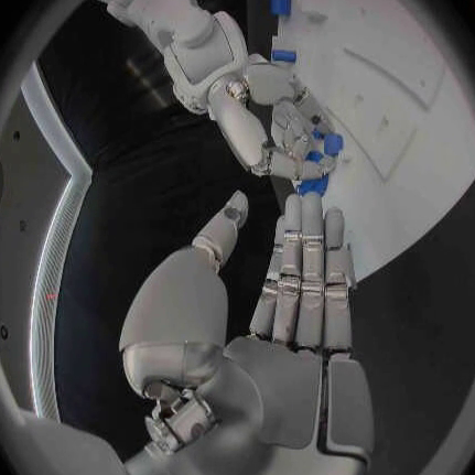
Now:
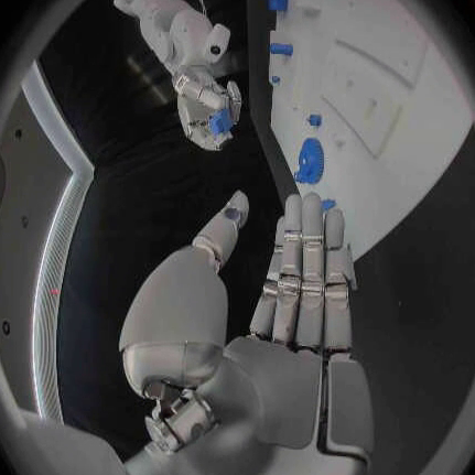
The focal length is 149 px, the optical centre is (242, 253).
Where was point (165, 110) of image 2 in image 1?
[165, 114]
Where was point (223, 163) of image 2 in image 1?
[222, 168]
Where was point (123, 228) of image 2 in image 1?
[122, 233]
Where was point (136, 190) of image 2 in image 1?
[134, 194]
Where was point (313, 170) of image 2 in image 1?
[316, 185]
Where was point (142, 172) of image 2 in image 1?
[141, 176]
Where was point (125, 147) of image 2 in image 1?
[124, 150]
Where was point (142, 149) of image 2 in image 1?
[141, 152]
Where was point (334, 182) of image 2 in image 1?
[338, 199]
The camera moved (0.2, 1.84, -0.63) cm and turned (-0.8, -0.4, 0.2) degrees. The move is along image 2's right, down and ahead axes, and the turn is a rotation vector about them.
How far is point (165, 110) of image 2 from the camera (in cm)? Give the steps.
Match in image 1: (165, 114)
Lens distortion: too large to triangulate
Estimated depth ≈ 91.2 cm
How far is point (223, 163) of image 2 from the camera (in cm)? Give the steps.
Match in image 1: (222, 168)
Lens distortion: too large to triangulate
Estimated depth ≈ 88.1 cm
